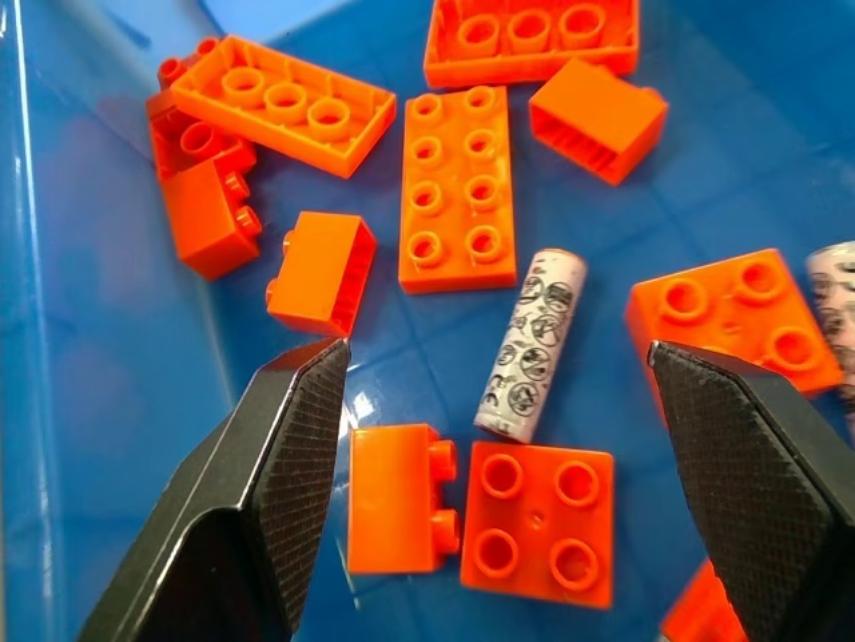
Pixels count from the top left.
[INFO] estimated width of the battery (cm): 1.4
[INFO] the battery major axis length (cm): 5.0
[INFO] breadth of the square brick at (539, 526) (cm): 3.1
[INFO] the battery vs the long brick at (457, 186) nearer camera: battery
